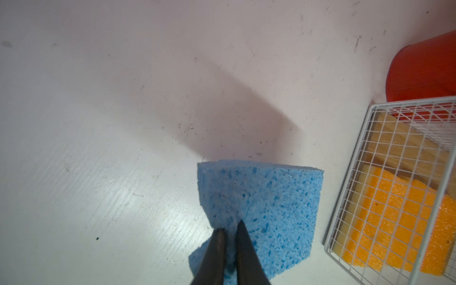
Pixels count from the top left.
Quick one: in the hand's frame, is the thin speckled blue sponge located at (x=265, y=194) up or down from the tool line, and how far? 13 millimetres up in the tool frame.
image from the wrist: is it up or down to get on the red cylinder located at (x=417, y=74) Nudge it up.
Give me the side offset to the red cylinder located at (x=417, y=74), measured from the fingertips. Just about 231 millimetres to the right.
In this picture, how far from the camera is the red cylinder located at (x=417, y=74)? Looks like 194 millimetres.
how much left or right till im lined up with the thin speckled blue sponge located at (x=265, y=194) About 24 millimetres to the right, I think.
